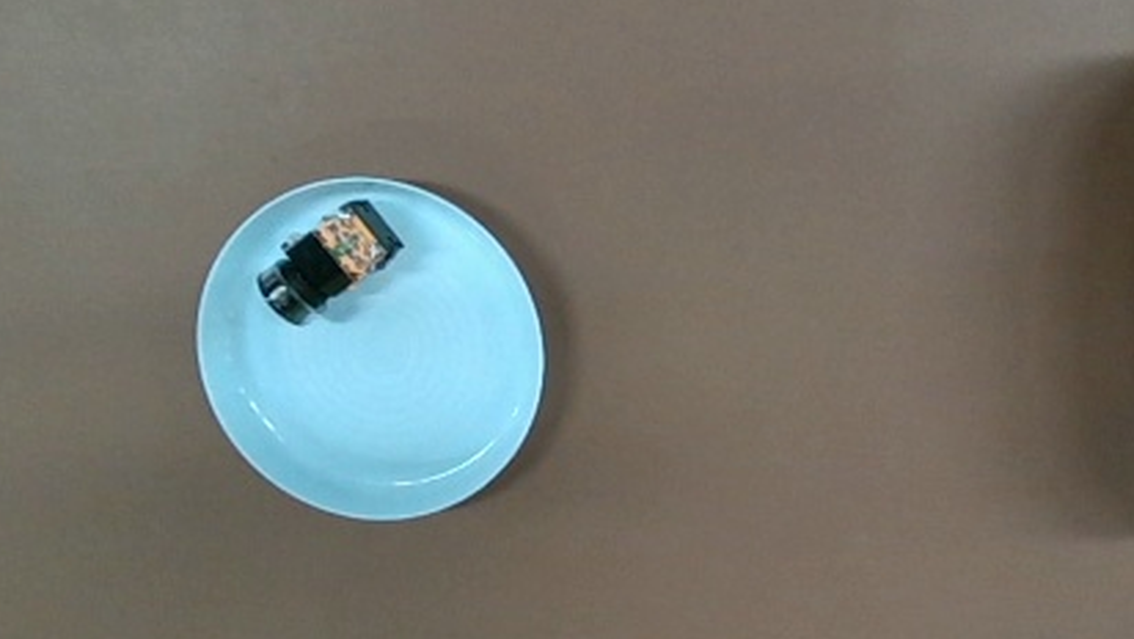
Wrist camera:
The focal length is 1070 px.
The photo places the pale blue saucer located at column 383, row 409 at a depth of 57 cm.
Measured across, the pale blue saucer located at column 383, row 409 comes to 18 cm.
